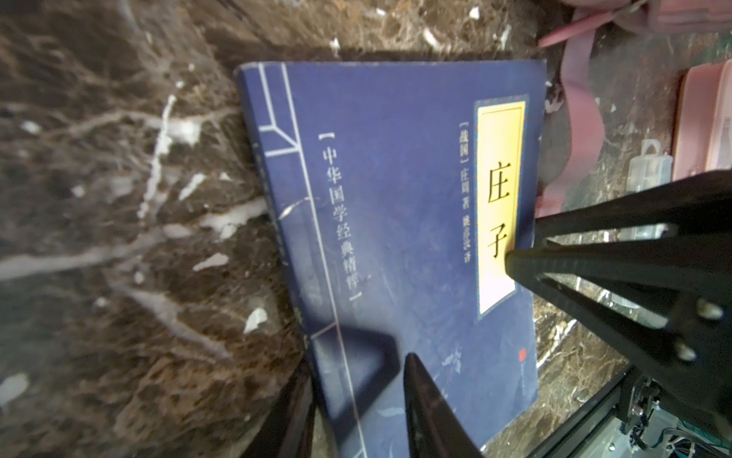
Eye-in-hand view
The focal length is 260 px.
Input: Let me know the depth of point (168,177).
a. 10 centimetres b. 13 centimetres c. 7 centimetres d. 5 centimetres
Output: c. 7 centimetres
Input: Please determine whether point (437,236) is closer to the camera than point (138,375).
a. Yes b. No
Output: b. No
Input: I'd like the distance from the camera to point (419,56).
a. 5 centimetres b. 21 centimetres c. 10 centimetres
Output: c. 10 centimetres
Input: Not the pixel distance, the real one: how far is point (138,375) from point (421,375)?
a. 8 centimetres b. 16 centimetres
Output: a. 8 centimetres
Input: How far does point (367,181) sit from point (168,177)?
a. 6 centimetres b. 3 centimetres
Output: a. 6 centimetres
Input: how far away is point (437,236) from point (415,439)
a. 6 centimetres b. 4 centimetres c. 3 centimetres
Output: a. 6 centimetres
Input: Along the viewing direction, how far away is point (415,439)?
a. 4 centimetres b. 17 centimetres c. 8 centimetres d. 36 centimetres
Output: c. 8 centimetres
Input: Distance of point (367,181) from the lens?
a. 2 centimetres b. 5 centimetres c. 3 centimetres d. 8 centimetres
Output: d. 8 centimetres
